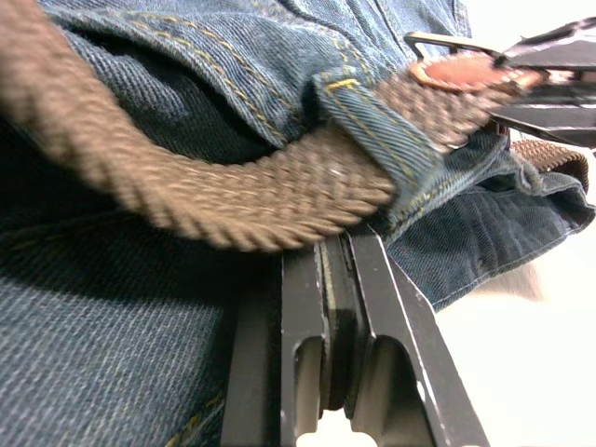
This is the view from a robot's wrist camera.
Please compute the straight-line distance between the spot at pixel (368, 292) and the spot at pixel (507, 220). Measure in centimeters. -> 14.3
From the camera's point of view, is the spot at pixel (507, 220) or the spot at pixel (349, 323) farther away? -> spot at pixel (507, 220)
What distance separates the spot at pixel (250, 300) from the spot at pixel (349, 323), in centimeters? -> 1.7
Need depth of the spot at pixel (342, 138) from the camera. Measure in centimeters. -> 8.1
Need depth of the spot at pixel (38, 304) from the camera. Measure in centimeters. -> 6.4
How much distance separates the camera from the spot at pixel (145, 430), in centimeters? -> 6.4
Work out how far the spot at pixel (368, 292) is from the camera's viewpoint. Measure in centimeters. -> 6.1
